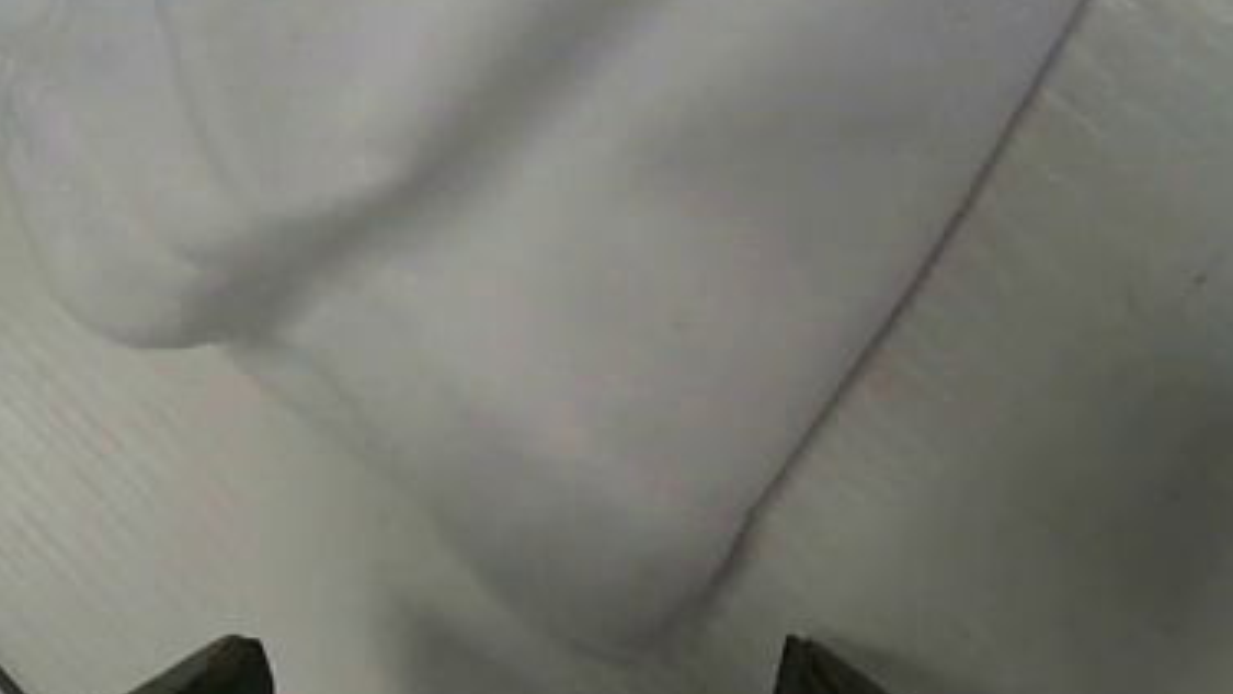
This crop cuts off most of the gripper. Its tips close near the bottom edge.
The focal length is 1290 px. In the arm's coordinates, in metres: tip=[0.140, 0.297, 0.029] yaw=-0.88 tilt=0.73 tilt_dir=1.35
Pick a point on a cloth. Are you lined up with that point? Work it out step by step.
Cloth: at (511, 113)
Spot straight below the gripper: (591, 618)
Offset right in the image ≈ -0.009 m
Offset up in the image ≈ 0.061 m
Image right, in the arm's axes = (cos(yaw), sin(yaw)) = (cos(-0.88), sin(-0.88)) = (0.637, -0.771)
Image up, in the arm's axes = (-sin(yaw), cos(yaw)) = (0.771, 0.637)
Move = offset right × image right + offset up × image up = -0.009 × (0.637, -0.771) + 0.061 × (0.771, 0.637) = (0.041, 0.046) m
Target = tip + move = (0.140, 0.297) + (0.041, 0.046) = (0.181, 0.343) m
Distance to move = √(0.041² + 0.046²) = 0.062 m
Lined up (within 0.02 m)? 0.062 ≥ 0.02, so no
